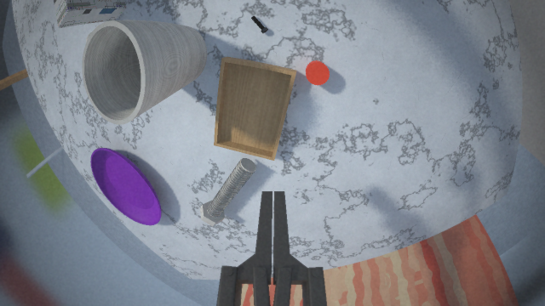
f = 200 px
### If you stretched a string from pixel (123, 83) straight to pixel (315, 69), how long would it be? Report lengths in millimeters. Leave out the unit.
165

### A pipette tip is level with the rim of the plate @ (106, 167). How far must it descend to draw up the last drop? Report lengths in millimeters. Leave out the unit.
19

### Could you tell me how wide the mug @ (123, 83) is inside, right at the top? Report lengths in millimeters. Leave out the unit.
65

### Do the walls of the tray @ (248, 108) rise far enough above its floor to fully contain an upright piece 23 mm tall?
no

